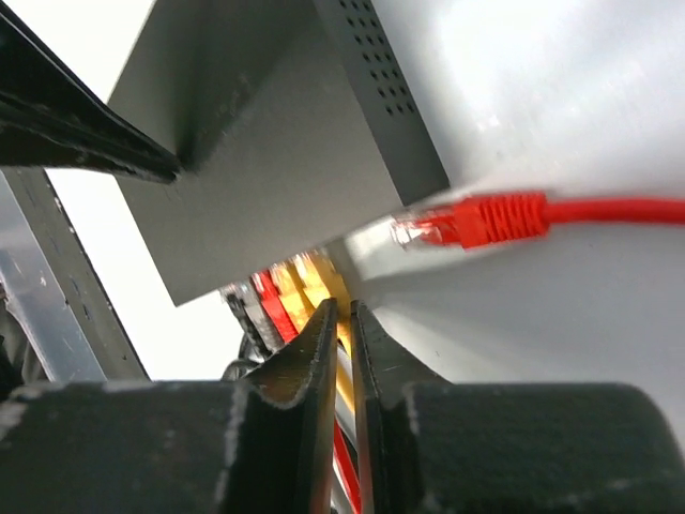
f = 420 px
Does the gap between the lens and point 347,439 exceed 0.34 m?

No.

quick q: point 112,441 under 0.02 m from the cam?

No.

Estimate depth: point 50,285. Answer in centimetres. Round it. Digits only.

49

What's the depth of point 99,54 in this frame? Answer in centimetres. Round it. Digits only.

23

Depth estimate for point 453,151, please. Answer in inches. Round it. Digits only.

5

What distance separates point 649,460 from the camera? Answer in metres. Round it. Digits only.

0.03

